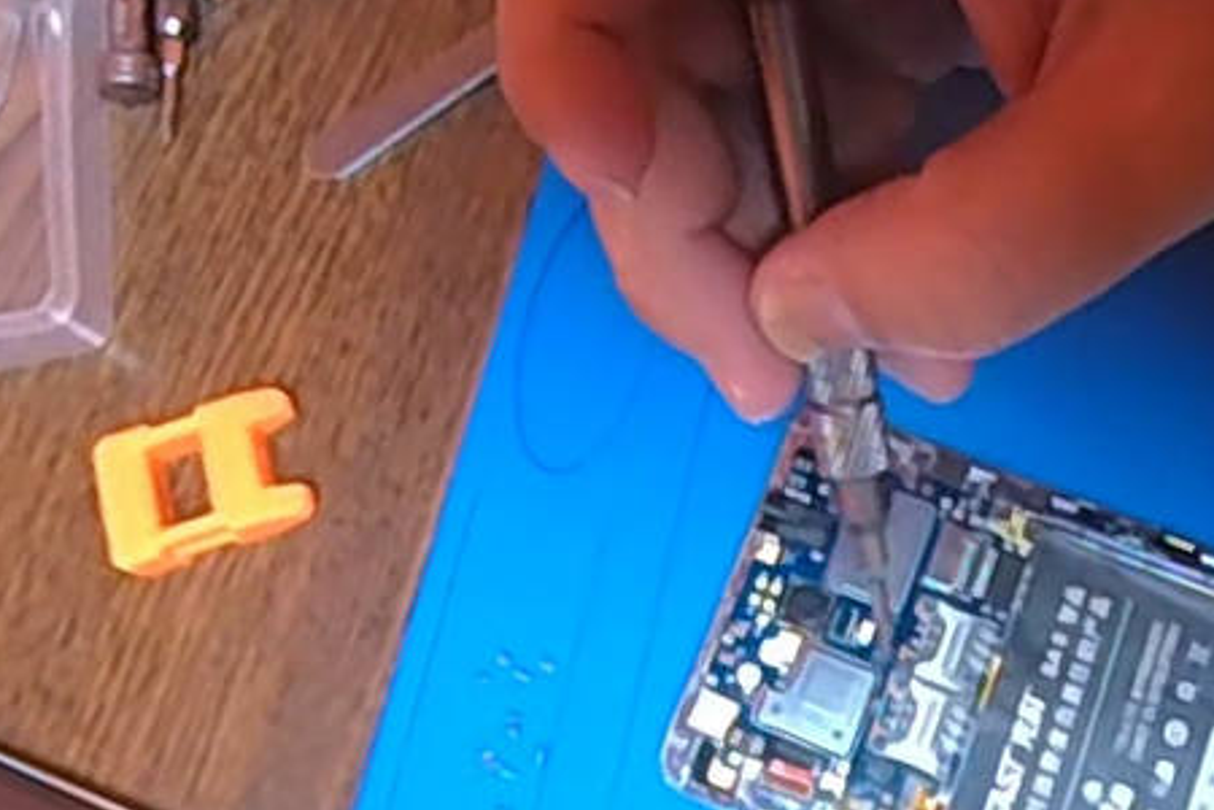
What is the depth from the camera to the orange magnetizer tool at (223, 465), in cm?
29.2
